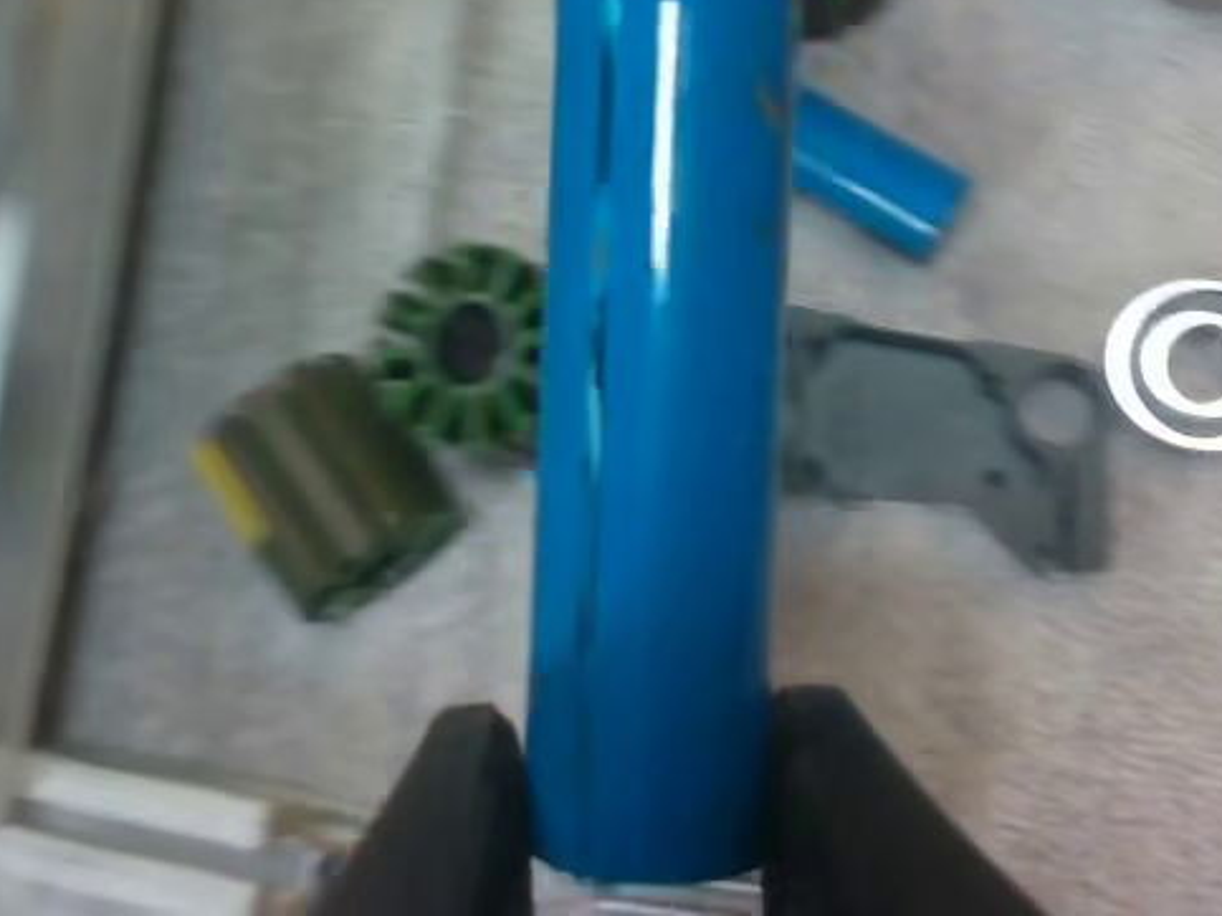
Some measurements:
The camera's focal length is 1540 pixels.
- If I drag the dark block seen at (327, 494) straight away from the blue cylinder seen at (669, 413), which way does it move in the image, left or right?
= left
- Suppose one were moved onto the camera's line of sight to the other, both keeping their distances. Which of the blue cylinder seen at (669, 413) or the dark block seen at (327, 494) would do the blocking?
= the blue cylinder
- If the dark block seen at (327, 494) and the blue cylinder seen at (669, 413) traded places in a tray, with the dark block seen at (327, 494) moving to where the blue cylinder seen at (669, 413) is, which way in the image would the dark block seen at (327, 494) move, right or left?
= right
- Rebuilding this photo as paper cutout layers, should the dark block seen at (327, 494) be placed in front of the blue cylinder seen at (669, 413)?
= no
